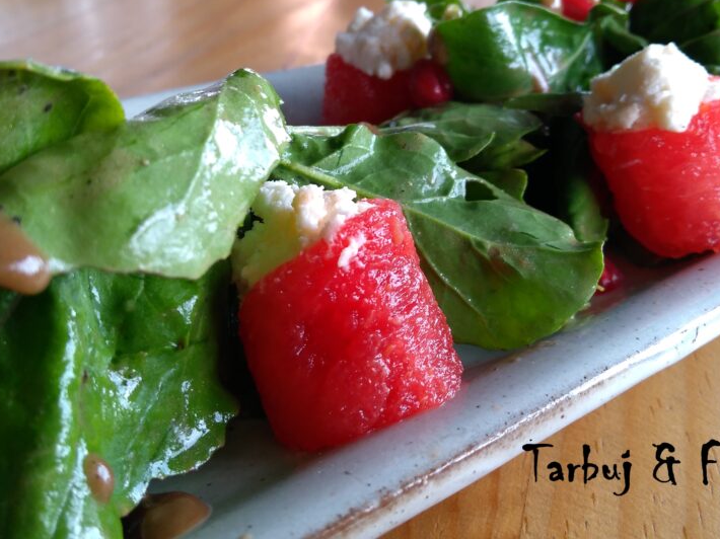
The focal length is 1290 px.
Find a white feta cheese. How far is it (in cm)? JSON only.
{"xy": [292, 228], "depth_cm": 20.9}
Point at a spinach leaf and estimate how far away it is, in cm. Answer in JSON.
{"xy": [461, 235], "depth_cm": 23.2}
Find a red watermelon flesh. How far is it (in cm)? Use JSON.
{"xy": [349, 334], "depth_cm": 20.8}
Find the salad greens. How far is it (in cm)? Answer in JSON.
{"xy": [99, 163], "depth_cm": 18.7}
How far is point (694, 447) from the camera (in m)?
0.235
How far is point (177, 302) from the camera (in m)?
0.205
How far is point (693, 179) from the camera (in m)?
0.251
